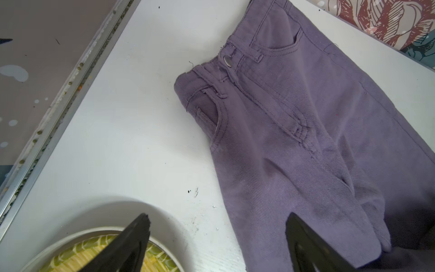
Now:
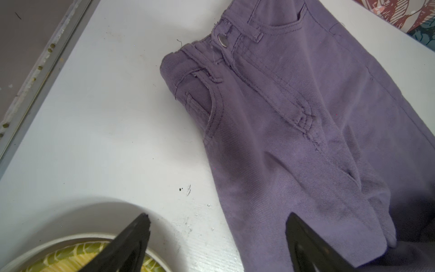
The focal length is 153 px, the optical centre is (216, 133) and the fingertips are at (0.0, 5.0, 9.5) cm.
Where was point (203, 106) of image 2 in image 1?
[211, 118]
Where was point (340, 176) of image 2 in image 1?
[335, 182]
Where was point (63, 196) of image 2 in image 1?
[87, 195]
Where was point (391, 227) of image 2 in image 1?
[386, 233]
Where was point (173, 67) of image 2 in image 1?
[185, 85]
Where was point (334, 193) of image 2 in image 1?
[329, 197]
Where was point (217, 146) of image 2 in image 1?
[222, 152]
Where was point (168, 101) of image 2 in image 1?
[181, 113]
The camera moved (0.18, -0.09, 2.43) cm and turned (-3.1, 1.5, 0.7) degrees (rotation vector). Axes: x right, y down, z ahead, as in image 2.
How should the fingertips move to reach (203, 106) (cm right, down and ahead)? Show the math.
Match in image 1: (211, 118)
Lens distortion: small
With the camera's turn undone = (211, 118) rotated by (3.1, -1.5, -0.7) degrees = (207, 110)
Shift in x = 207 - 203 = 4 px, too small to triangulate
Estimated depth ≈ 15.2 cm
Right of the camera ≈ -1.3 cm
Down from the camera ≈ -2.5 cm
Offset = (right, down, depth) - fingertips = (-1.3, -2.5, 15.2) - (0.0, 5.0, 9.5) = (-1.3, -7.5, 5.7) cm
Between the fingers? no
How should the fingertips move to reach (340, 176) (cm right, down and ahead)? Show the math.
Match in image 1: (335, 182)
Lens distortion: small
With the camera's turn undone = (335, 182) rotated by (3.1, -1.5, -0.7) degrees = (327, 171)
Shift in x = 327 - 340 = -13 px
Pixels from centre = 327 - 216 = 111 px
Depth = (focal length × move right - pixels from centre × move ahead) / shift = (153 × 0.18 - 111 × 2.43) / (-13) = (27.54 - 269.73) / (-13) = -242.19 / (-13) = 18.6 cm
Right of the camera ≈ 15.2 cm
Down from the camera ≈ 4.9 cm
Offset = (right, down, depth) - fingertips = (15.2, 4.9, 18.6) - (0.0, 5.0, 9.5) = (15.2, -0.1, 9.1) cm
Between the fingers? no
